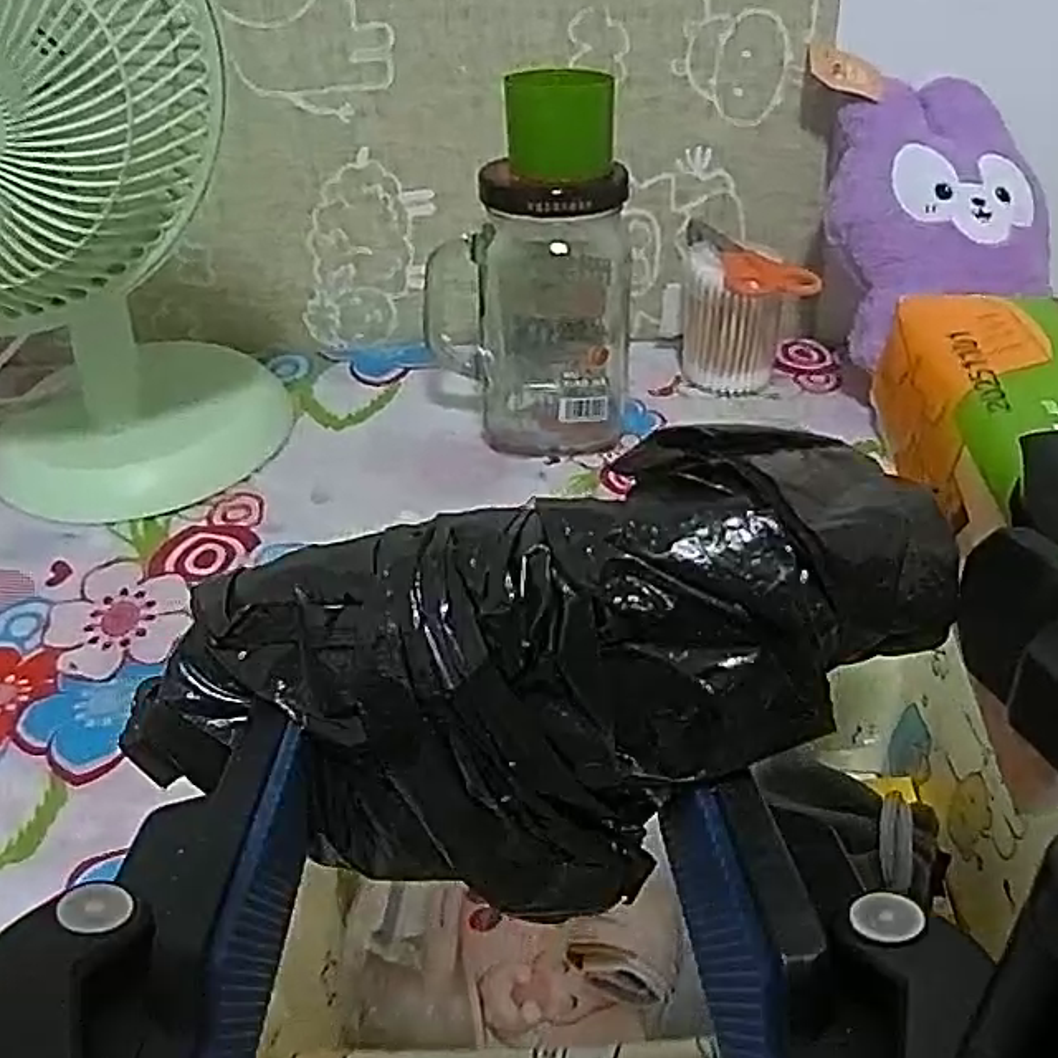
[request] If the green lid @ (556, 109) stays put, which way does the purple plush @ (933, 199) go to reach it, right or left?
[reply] left
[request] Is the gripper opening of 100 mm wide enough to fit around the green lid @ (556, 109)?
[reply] yes
